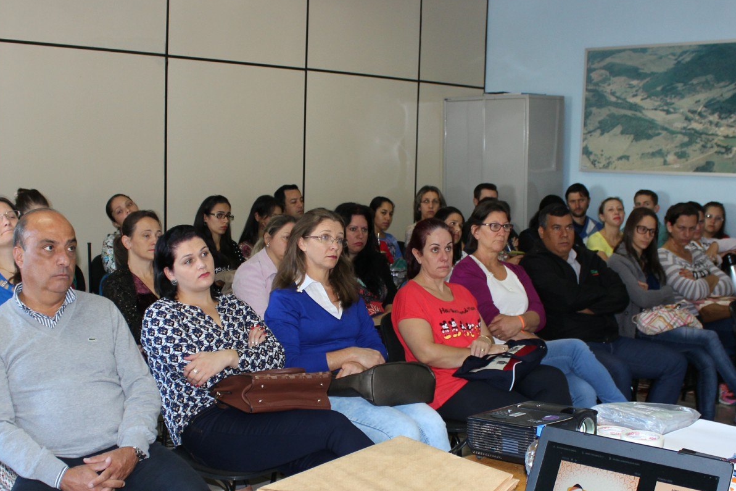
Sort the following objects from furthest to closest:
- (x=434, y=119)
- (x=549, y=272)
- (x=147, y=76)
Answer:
(x=434, y=119) > (x=147, y=76) > (x=549, y=272)

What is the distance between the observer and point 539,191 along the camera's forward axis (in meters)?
8.64

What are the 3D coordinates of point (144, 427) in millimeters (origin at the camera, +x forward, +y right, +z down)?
(2819, -697, 566)

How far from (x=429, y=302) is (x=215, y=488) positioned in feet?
4.55

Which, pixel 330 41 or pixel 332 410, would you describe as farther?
pixel 330 41

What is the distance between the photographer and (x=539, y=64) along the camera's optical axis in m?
9.08

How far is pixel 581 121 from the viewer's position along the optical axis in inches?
344

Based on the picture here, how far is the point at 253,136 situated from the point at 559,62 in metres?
3.11

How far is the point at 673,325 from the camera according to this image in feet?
16.8

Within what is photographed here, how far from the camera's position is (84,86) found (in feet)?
22.5

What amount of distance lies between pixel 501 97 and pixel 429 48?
0.92m

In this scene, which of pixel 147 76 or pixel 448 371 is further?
pixel 147 76

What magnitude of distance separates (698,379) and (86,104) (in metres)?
4.67

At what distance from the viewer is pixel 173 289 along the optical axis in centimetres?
326

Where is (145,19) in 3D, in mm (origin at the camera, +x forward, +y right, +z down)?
(7138, -1717, -1736)

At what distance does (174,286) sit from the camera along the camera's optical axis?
3.26 m

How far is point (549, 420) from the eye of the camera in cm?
242

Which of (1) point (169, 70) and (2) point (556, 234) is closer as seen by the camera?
(2) point (556, 234)

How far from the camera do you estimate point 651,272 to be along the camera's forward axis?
5485 millimetres

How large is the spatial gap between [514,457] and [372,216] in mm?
4143

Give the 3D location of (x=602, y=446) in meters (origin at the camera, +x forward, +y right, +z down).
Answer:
(1.77, 0.45, 0.39)

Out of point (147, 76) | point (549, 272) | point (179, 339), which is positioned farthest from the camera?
point (147, 76)

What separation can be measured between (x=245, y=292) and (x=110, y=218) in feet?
7.79
